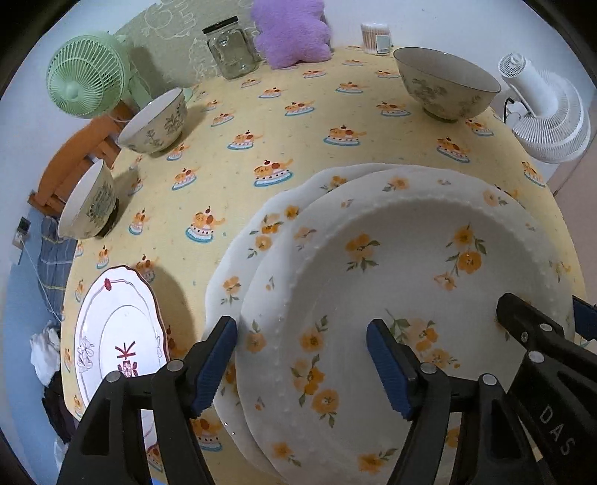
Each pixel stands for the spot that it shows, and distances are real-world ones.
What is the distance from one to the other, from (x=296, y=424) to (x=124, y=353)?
19.1cm

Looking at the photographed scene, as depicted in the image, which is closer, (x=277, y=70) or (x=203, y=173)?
(x=203, y=173)

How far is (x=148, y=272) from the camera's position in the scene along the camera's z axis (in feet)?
0.65

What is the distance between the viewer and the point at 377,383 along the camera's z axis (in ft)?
0.36

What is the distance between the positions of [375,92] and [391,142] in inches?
4.51

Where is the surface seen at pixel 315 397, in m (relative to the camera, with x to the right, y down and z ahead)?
(0.007, 0.072, 0.105)

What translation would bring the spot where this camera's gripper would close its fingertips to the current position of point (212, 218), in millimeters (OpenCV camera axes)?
(-84, -74, 72)

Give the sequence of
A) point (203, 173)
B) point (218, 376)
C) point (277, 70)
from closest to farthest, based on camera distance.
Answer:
point (218, 376) < point (203, 173) < point (277, 70)

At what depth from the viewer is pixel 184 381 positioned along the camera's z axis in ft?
0.22

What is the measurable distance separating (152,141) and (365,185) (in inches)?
11.43

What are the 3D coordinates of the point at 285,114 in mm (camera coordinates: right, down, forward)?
(-20, -182, 245)

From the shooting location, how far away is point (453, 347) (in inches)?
4.33

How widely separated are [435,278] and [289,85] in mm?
338

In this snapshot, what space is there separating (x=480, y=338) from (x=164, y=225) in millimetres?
297

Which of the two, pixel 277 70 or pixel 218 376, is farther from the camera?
pixel 277 70

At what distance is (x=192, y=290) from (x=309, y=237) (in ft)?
0.39

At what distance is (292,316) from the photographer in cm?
11.0

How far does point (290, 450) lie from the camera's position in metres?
0.08

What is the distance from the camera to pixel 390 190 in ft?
0.40

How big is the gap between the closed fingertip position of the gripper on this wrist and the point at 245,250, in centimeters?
5.3

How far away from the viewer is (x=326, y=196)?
0.437ft

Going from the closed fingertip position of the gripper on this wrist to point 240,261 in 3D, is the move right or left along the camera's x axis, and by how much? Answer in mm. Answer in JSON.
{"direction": "left", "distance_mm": 36}

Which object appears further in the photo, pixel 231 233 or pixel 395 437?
pixel 231 233

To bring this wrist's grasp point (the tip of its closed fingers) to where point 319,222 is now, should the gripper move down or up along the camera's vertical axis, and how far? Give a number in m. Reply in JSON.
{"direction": "up", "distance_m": 0.055}

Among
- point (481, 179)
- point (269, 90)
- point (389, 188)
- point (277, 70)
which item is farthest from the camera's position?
point (277, 70)

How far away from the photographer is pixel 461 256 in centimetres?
11.8

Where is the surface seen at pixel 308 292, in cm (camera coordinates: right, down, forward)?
(0.4, 1.7, 11.8)
